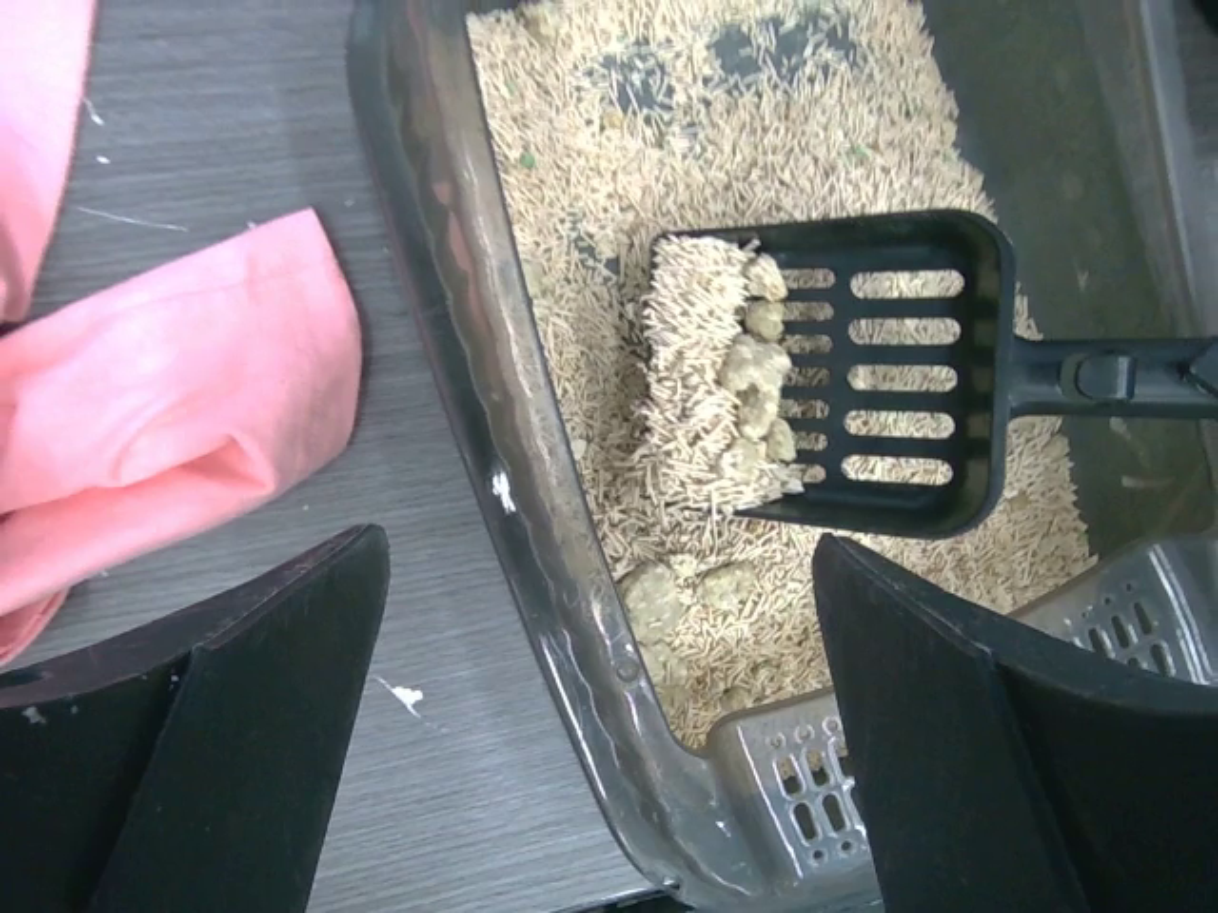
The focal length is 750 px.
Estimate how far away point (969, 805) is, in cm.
8.6
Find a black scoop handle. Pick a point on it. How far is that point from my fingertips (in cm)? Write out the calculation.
Where the fingertips would meet: at (598, 544), depth ~ 14.9 cm
Black scoop handle: at (1131, 379), depth ~ 20.1 cm
Forward = object depth - fingertip depth = 20.1 - 14.9 = 5.2 cm
Right of the fingertips ~ 14.4 cm
Down from the fingertips ~ -3.9 cm
Straight-line distance = sqrt(forward**2 + right**2 + down**2) = sqrt(5.2**2 + 14.4**2 + (-3.9)**2) = 15.8 cm
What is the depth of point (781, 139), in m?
0.303
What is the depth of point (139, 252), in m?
0.270
